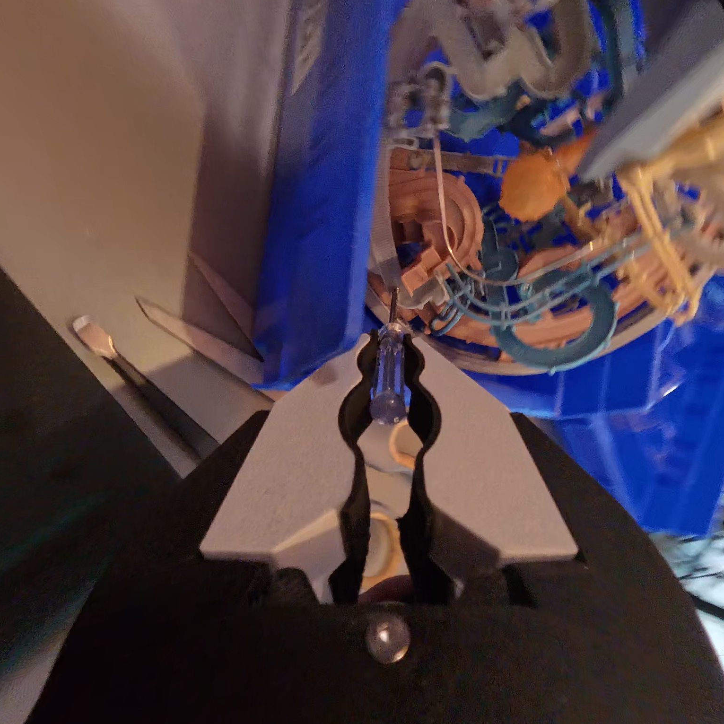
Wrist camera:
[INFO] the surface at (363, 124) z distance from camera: 0.100 m
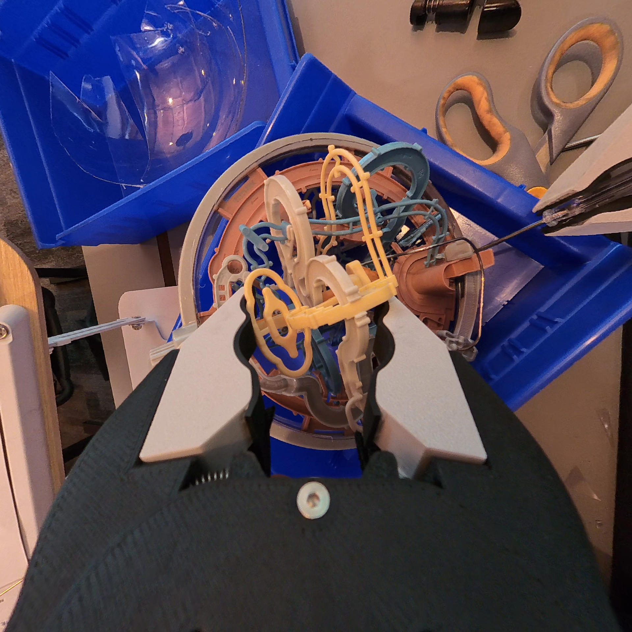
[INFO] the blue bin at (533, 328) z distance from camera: 0.164 m
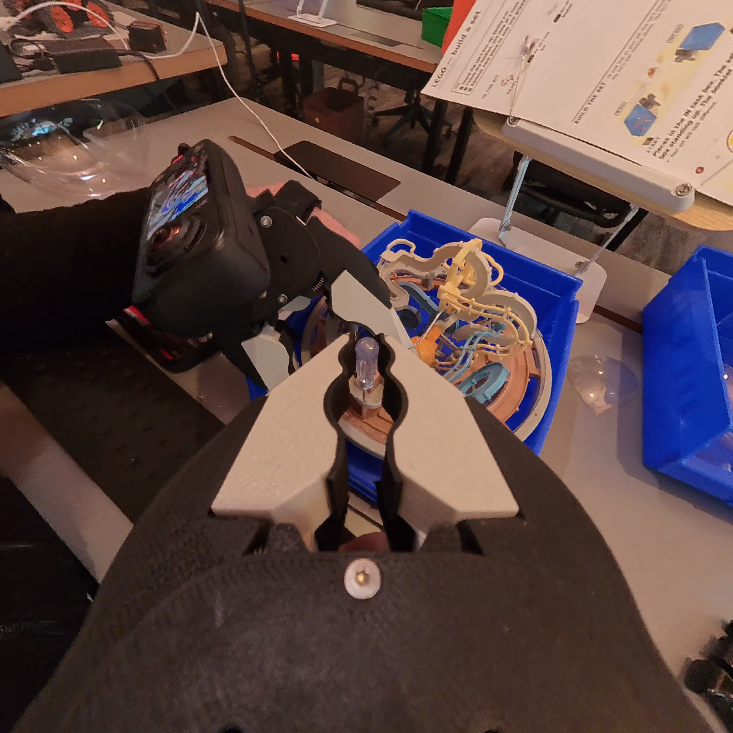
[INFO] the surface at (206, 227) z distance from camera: 0.097 m
